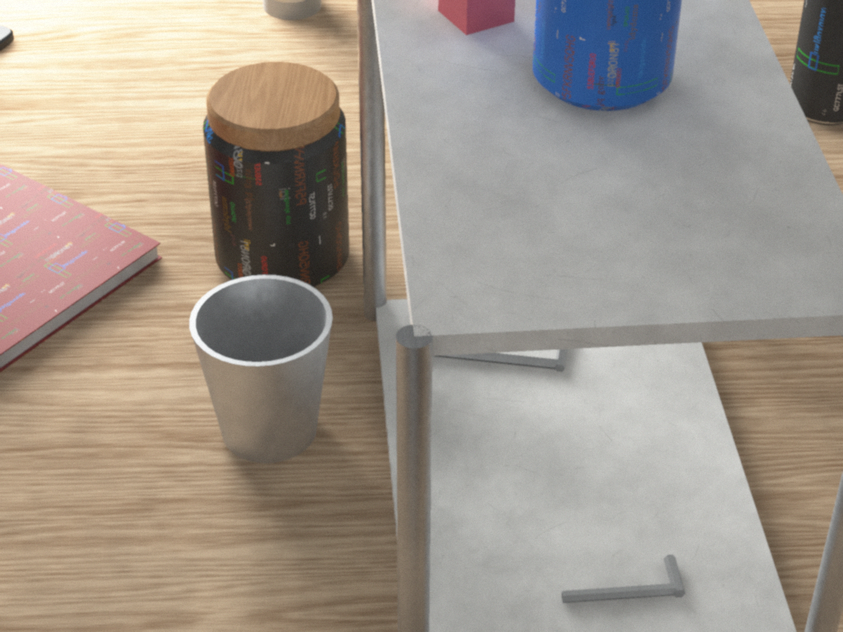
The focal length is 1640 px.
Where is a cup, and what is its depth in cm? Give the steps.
Location: (265, 392)
Endpoints: (247, 276), (300, 453)
Apparent size = √((300 − 247)² + (453 − 276)²) = 185 px
Physical size ≈ 9.9 cm
Depth = focal length × physical size / apparent size = 1640 × 9.9 / 185 = 87.8 cm
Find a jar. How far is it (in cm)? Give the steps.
Location: (277, 173)
Endpoints: (207, 176), (346, 172)
Apparent size = √((346 − 207)² + (176 − 172)²) = 139 px
Physical size ≈ 8.1 cm
Depth = focal length × physical size / apparent size = 1640 × 8.1 / 139 = 95.6 cm
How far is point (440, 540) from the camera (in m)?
0.827
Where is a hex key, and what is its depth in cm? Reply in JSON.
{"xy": [517, 360], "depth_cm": 92.7}
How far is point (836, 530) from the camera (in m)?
0.696
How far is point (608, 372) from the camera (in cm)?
92.6
